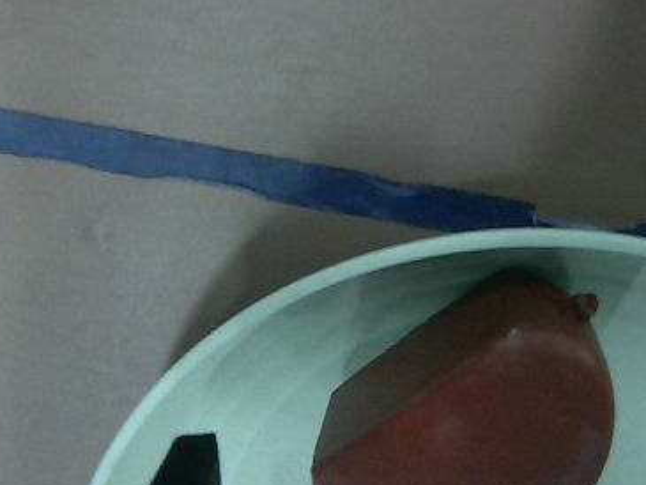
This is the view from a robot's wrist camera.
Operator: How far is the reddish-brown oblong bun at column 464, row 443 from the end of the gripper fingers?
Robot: 1 cm
